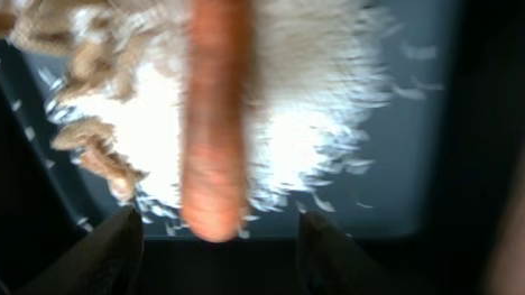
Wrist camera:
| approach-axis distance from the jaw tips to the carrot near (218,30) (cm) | 2.7 |
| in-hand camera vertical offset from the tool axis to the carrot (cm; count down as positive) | -4.4 |
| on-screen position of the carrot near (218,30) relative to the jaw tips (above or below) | above |
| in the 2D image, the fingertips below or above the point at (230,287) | above |
